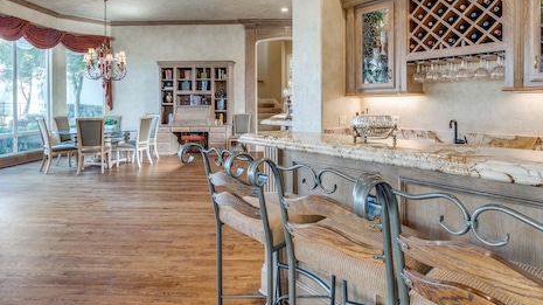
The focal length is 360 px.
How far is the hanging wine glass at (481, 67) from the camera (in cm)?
273.6
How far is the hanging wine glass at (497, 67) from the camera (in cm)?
264.3
